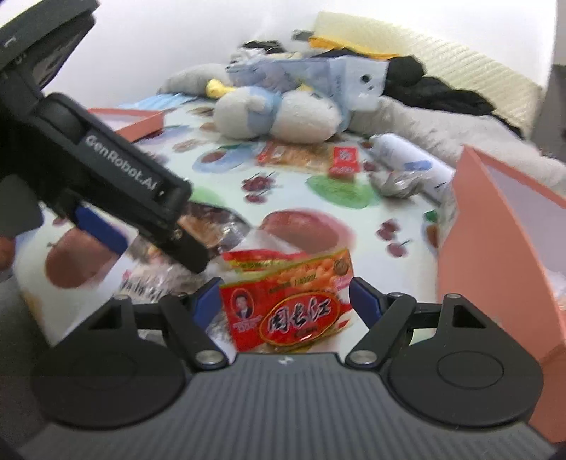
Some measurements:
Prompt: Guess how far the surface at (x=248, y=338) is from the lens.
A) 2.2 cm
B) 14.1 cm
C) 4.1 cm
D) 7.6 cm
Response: B) 14.1 cm

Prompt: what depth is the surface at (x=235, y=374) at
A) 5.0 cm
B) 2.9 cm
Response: A) 5.0 cm

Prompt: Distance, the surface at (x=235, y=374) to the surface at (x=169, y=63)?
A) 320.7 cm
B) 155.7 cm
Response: B) 155.7 cm

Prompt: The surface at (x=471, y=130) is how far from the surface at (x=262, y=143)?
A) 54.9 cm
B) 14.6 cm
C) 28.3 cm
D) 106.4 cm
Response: A) 54.9 cm

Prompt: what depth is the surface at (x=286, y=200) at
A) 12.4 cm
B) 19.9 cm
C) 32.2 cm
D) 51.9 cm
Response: C) 32.2 cm

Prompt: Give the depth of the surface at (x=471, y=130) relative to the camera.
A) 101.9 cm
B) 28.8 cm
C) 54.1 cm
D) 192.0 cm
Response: C) 54.1 cm

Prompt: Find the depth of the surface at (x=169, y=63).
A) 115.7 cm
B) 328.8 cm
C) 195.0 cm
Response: A) 115.7 cm

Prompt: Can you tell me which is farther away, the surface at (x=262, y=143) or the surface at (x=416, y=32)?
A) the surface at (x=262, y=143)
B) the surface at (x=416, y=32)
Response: B) the surface at (x=416, y=32)

